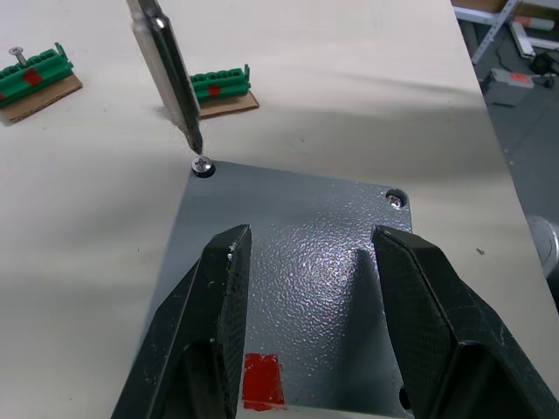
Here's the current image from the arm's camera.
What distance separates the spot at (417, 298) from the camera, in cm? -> 6.8 cm, roughly.
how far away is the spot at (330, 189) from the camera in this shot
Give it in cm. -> Roughly 11.6 cm.
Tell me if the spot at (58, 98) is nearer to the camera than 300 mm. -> Yep.
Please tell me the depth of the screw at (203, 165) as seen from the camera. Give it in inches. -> Looks like 4.5 in.
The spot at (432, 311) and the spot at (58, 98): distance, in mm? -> I get 224 mm.
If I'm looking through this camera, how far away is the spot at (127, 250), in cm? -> The camera is 16.0 cm from the spot at (127, 250).
